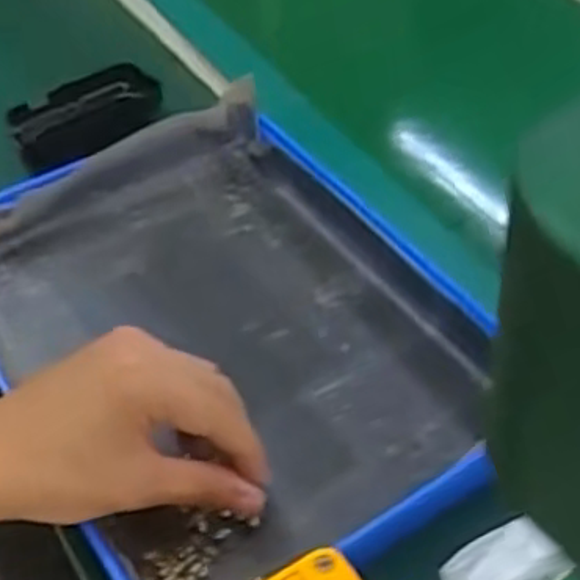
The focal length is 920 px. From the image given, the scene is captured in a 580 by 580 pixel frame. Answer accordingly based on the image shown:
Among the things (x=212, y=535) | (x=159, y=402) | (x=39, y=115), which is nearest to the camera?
(x=159, y=402)

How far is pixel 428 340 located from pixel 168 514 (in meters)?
0.178

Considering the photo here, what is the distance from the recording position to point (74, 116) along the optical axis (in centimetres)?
69.2

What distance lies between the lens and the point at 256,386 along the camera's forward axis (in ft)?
1.668

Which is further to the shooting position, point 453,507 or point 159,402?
point 453,507

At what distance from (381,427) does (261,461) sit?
0.097m

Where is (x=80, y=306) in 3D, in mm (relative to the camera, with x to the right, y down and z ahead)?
(-124, 10, 548)

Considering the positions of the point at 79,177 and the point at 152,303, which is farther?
the point at 79,177

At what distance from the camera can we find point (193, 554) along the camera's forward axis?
0.434 m

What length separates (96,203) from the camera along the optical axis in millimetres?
614

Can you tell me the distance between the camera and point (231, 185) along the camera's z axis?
2.052ft

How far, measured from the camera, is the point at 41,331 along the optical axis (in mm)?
546

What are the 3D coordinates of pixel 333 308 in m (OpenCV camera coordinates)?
(0.026, 0.011, 0.545)

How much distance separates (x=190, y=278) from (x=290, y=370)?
9.2 centimetres

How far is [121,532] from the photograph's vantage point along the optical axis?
0.440m

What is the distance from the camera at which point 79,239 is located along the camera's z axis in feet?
1.954

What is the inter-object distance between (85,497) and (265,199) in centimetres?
27.8

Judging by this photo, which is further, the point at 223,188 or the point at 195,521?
the point at 223,188

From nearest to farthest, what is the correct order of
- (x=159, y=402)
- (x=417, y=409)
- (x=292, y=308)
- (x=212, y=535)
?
(x=159, y=402) → (x=212, y=535) → (x=417, y=409) → (x=292, y=308)

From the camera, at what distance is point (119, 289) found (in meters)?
0.553

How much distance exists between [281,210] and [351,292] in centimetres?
8.9

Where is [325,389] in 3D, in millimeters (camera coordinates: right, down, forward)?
(19, 55, 503)

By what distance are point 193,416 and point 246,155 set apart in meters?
0.288
